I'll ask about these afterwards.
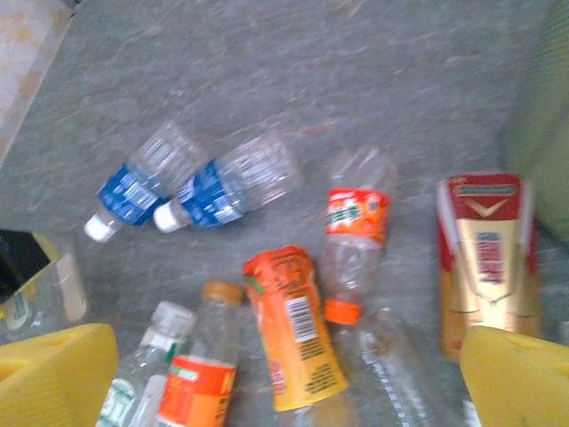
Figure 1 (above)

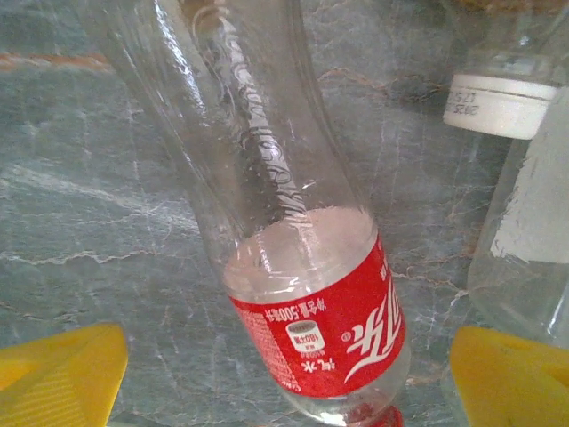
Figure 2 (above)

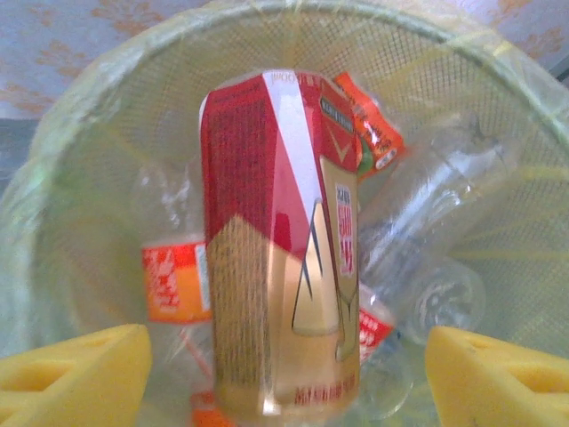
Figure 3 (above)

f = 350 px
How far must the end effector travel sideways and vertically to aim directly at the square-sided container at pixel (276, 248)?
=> left: 0.2 in / up: 0.1 in
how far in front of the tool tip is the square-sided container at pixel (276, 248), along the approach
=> about 1.7 in
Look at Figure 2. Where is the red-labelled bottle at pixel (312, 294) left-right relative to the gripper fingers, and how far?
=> right: 0.3 in
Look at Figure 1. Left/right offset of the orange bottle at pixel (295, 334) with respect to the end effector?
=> right: 0.2 in
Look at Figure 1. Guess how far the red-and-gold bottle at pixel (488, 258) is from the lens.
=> about 9.6 in
